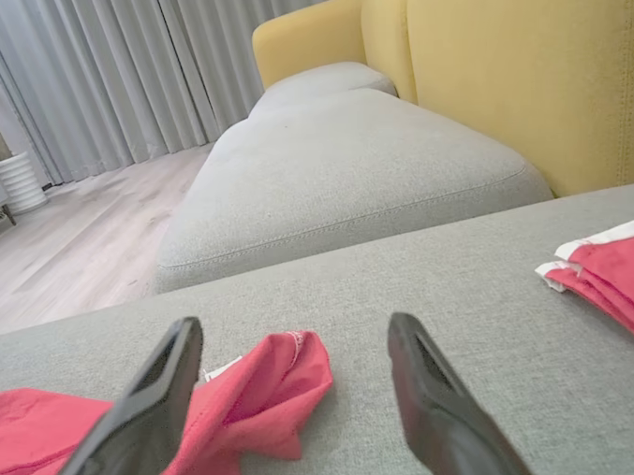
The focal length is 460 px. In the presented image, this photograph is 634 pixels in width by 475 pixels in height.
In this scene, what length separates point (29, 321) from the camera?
4.558ft

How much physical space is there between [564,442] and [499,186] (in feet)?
1.52

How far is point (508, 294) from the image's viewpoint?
0.937ft

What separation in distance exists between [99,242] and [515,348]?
2035mm

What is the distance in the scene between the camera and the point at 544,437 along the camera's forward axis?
0.612 feet

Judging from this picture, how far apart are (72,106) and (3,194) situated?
1140mm

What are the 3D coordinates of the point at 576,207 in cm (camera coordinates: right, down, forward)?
(21.6, -2.4, 40.3)

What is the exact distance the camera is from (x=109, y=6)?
336.1 cm

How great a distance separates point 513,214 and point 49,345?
1.369 ft

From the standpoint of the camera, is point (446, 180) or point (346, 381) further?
point (446, 180)

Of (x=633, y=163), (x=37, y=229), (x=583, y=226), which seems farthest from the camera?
(x=37, y=229)

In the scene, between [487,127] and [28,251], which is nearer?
[487,127]

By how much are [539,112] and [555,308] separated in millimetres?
478

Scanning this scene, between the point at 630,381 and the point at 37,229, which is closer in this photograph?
the point at 630,381

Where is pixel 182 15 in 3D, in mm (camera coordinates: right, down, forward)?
(-957, -1561, 3401)

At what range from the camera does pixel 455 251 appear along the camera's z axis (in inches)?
14.13

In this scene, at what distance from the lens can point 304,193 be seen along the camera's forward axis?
656mm

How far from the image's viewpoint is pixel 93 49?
3.46m

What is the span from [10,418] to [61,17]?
12.910ft

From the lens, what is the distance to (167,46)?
3467 millimetres

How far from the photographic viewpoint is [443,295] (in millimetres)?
298

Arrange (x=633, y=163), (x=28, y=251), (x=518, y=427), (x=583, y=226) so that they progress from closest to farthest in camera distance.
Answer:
(x=518, y=427) → (x=583, y=226) → (x=633, y=163) → (x=28, y=251)

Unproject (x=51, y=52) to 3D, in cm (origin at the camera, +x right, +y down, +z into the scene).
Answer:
(-196.8, -136.7, 345.5)
